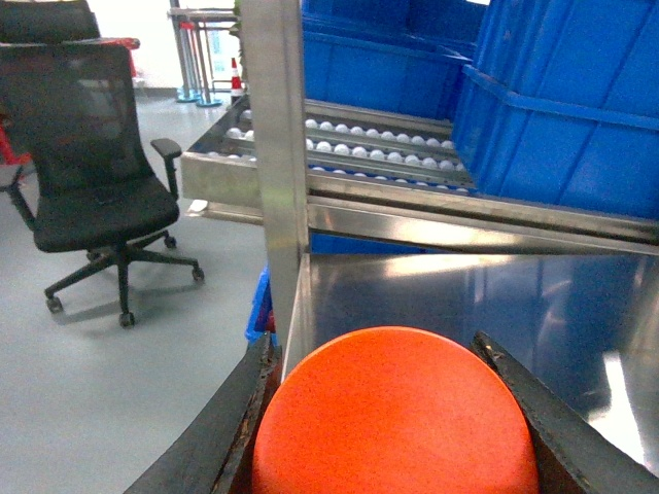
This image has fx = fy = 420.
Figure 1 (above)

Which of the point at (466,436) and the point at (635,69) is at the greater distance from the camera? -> The point at (635,69)
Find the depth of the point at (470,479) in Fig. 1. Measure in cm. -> 6 cm
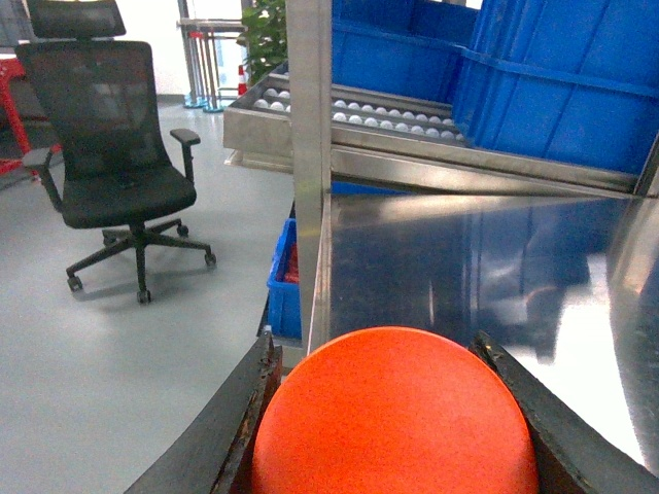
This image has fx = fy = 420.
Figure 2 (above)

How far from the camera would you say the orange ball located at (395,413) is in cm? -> 7 cm
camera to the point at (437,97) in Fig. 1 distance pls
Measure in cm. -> 105 cm
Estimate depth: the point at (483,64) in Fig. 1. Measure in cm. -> 76 cm
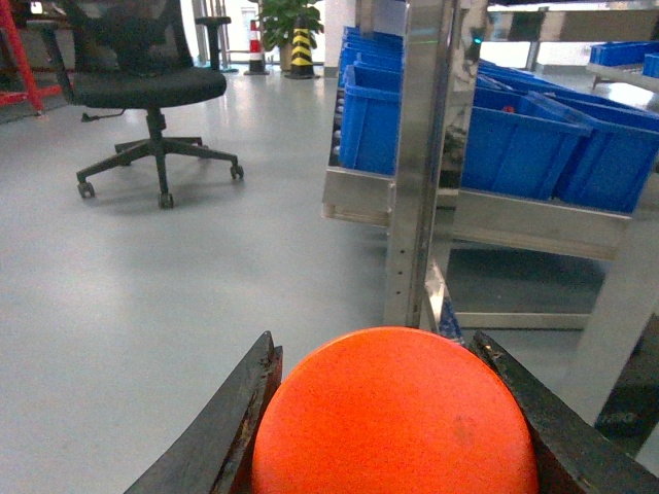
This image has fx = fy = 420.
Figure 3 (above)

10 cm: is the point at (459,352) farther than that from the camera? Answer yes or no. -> No
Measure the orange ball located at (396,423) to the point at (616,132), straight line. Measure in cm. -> 94 cm
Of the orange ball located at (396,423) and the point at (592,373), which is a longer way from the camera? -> The point at (592,373)
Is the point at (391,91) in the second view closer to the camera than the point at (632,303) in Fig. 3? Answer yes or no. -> No
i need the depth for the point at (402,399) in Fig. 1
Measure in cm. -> 7 cm
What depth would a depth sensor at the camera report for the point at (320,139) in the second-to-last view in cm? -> 69 cm
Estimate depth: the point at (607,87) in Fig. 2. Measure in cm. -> 72 cm
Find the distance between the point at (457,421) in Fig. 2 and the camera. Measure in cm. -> 7 cm
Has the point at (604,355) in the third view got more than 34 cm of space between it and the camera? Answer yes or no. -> No
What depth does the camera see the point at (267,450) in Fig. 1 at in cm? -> 6 cm
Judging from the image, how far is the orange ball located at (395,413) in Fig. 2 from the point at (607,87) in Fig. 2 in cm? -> 87 cm
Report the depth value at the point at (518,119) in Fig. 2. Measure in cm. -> 77 cm
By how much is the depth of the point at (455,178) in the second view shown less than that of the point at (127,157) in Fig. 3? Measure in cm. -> 90 cm
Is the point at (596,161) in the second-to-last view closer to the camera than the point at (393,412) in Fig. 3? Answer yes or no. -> No
